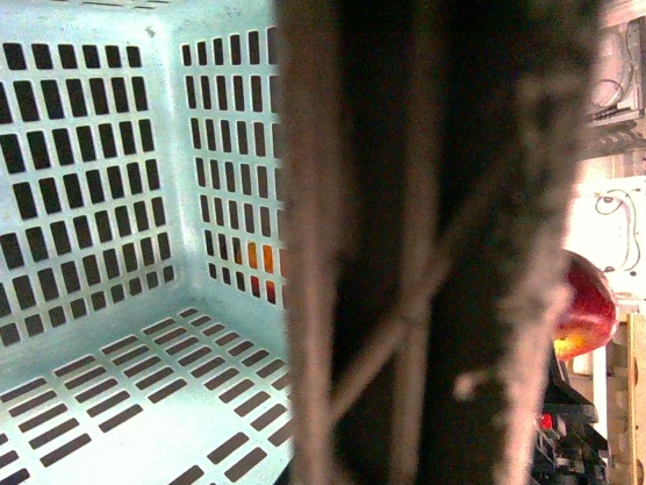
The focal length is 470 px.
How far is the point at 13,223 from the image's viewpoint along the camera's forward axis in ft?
0.882

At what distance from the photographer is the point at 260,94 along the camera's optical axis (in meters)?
0.275

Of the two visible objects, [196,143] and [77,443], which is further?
[196,143]

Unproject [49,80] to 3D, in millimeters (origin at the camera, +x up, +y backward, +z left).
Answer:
(90, -263, 152)

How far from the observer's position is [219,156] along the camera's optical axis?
0.311 m

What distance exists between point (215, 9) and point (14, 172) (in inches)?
5.73

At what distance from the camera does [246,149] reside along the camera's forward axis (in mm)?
293

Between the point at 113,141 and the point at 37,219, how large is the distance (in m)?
0.065

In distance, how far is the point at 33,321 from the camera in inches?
11.33

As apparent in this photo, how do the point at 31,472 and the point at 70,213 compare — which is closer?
the point at 31,472

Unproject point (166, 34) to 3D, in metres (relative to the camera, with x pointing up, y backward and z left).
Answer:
(0.132, -0.299, 0.099)

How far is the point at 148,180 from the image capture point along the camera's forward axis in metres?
0.323

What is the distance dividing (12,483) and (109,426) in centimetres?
4.8

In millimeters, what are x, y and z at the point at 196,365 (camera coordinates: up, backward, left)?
(-80, -299, 81)

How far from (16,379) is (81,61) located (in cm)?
19.6

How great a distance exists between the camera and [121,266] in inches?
12.73

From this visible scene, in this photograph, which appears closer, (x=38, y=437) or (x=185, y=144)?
(x=38, y=437)

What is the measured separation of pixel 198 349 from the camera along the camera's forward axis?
1.026 ft

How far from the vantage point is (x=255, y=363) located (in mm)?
301

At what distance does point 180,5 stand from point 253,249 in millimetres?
152

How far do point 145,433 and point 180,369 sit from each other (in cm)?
5.0
